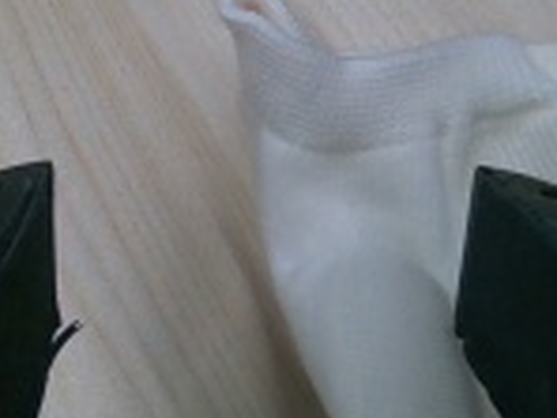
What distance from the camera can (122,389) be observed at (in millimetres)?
136

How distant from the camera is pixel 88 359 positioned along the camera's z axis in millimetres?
138

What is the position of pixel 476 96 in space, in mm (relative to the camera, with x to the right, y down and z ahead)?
(30, -18, 131)

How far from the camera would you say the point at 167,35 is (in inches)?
6.08

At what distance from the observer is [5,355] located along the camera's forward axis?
7.8 cm

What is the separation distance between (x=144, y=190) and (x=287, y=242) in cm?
3.2

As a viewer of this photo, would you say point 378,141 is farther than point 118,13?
No

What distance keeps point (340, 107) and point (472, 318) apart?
3.6cm

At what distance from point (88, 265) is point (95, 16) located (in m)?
0.050

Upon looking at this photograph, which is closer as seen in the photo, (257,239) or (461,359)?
(461,359)

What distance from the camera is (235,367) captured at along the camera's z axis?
13.7cm

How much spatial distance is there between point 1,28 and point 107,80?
0.083 feet

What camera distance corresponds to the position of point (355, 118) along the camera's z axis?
126 millimetres

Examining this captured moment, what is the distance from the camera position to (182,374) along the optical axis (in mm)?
137

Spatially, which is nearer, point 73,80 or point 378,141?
point 378,141

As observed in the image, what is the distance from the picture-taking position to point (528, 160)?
133mm

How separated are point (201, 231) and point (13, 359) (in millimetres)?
65

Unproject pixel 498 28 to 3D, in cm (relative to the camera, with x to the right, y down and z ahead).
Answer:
(4.0, -3.3, 15.5)

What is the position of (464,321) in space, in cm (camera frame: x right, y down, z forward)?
(2.6, 1.6, 12.0)

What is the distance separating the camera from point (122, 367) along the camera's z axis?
137mm
